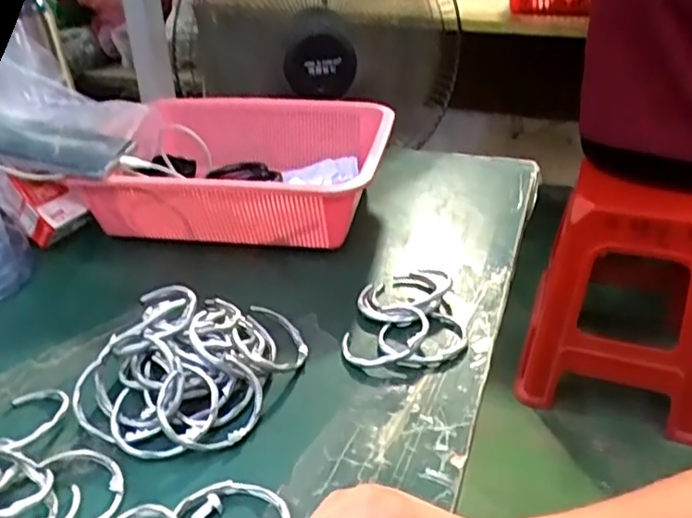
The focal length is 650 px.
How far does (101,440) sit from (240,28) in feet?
3.63

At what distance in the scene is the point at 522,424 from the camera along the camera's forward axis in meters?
1.42

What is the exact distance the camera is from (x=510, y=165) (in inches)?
29.33

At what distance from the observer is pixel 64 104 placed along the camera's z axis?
2.136 ft

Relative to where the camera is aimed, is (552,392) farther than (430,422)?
Yes

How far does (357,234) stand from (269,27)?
493 millimetres

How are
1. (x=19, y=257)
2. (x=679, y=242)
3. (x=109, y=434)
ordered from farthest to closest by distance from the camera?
(x=679, y=242) → (x=19, y=257) → (x=109, y=434)

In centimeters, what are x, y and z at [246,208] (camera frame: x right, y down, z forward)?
(-8.7, -4.4, 56.7)

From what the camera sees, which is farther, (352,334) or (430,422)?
(352,334)

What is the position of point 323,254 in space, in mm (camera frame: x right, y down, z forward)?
(-21, -4, 601)

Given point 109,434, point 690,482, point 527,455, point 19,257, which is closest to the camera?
point 690,482

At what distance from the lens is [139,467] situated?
397 millimetres

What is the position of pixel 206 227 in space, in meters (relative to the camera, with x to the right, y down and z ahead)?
(-0.128, -0.029, 0.592)

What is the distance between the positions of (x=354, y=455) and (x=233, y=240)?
26.9 centimetres

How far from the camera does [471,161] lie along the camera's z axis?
75.3cm

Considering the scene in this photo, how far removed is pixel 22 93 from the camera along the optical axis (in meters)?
0.65

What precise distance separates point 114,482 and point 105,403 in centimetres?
6.4

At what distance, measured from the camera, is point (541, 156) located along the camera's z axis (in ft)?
7.84

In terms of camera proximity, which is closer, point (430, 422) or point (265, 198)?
point (430, 422)

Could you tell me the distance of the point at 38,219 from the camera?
600 millimetres

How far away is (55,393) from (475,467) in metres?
0.99

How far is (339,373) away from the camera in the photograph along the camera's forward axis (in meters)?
0.46

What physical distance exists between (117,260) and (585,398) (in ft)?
3.89
